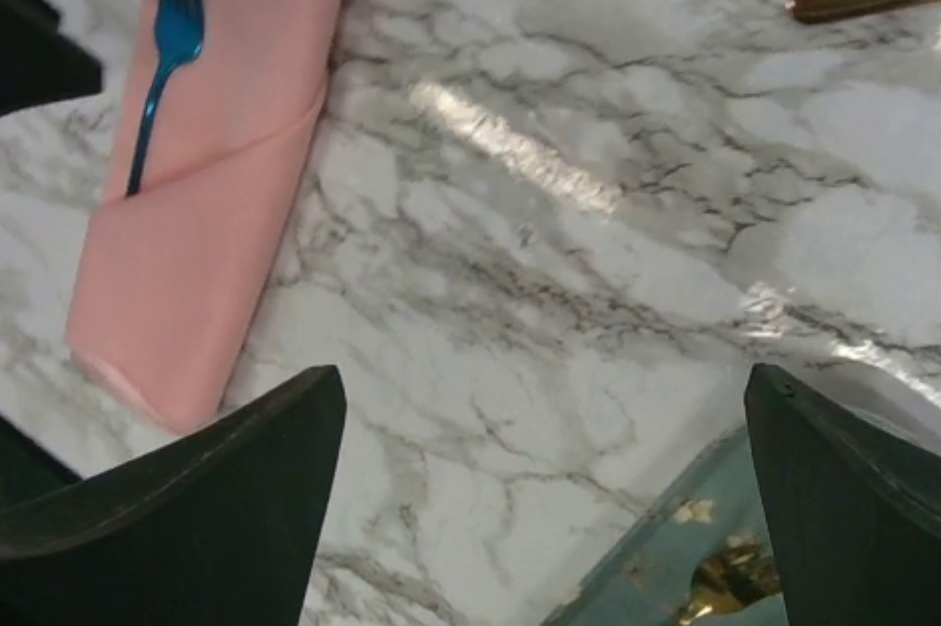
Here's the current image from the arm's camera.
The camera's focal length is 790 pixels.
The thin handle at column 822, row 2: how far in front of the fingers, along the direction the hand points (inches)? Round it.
5 inches
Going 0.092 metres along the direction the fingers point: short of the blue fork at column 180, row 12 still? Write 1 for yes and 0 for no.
1
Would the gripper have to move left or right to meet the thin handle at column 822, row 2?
right
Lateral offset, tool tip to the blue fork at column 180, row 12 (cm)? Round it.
left 14 centimetres
